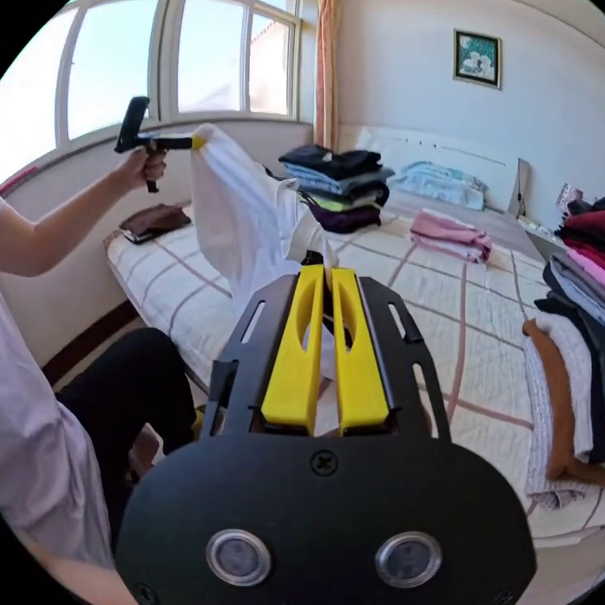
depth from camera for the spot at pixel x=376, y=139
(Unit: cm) I'd say 184.5 centimeters.
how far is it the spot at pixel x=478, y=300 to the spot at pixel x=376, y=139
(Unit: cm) Estimated: 218.7 centimeters.
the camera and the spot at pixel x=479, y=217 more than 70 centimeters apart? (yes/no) Yes.
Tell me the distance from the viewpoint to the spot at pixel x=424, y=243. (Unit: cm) It's about 68.9 centimeters away.
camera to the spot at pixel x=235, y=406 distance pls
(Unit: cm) Its depth is about 6.4 centimeters.
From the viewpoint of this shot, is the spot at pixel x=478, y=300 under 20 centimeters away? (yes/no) No.
